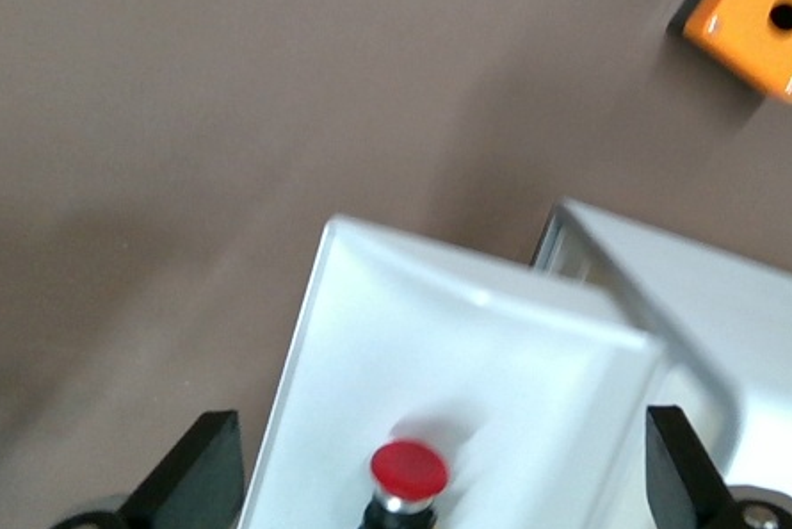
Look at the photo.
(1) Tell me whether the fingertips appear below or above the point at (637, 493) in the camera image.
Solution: Above.
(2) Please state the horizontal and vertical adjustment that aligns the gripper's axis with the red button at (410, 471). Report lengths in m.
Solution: Left by 0.025 meters, down by 0.100 meters.
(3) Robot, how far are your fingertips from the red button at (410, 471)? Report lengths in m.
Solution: 0.182 meters.
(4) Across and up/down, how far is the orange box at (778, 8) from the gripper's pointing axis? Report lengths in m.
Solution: Right by 0.188 meters, up by 0.128 meters.
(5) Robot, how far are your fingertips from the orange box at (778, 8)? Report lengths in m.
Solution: 0.348 meters.
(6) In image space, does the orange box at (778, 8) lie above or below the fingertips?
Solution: Above.
